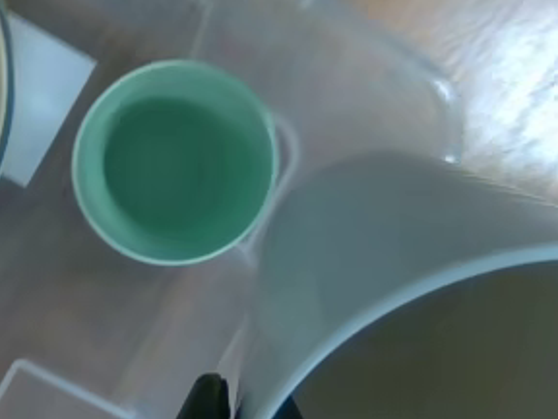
Q1. Let me check the distance from the spot at pixel (516, 152) to the spot at pixel (138, 342). Give it in centimetres. No need to be exact.
A1. About 24 centimetres.

Q2. In three-dimensional space, how far apart are the spot at pixel (76, 68) and the spot at pixel (43, 270) in centimetres? No need to be exact.
A2. About 10 centimetres.

Q3. Estimate the camera's range to the spot at pixel (123, 307). Give it in centimetres. No need to be exact.
A3. About 32 centimetres.

Q4. What's the depth of the spot at pixel (138, 342) in this frame in centimetres? No need to be exact.
A4. About 33 centimetres.

